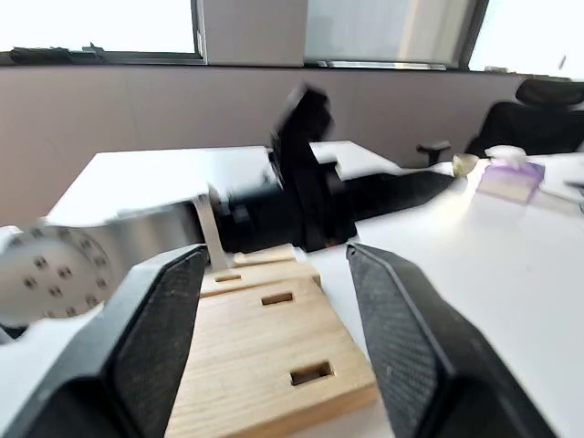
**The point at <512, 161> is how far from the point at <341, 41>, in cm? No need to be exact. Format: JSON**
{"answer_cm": 116}

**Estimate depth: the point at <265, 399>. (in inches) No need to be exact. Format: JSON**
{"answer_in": 8}

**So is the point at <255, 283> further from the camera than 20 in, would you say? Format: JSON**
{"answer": false}

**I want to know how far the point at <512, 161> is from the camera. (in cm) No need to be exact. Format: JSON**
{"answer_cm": 57}

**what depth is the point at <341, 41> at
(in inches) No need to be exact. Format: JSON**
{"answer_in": 54}

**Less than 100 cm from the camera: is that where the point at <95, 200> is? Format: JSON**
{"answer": true}

